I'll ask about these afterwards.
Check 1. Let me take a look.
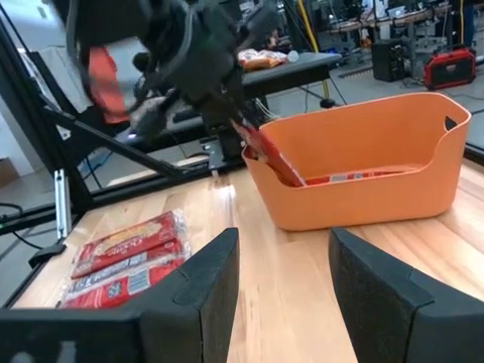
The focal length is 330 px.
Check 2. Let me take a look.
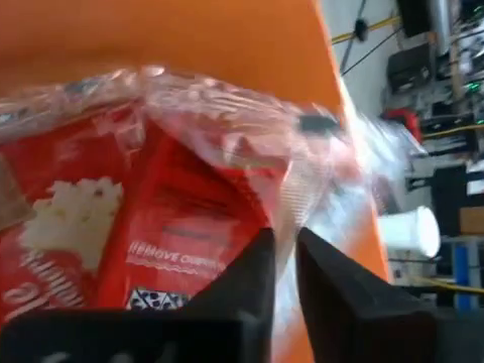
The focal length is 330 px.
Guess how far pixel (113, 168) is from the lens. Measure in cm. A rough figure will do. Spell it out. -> fourteen centimetres
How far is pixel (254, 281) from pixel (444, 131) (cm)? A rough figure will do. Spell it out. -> four hundred sixty-two centimetres
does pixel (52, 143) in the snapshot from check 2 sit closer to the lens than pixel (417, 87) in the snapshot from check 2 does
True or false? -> true
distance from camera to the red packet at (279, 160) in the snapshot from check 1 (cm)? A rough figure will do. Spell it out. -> forty-one centimetres
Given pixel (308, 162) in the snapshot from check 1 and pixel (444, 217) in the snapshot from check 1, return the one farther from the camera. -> pixel (308, 162) in the snapshot from check 1
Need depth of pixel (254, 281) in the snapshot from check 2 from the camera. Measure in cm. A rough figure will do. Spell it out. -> seven centimetres
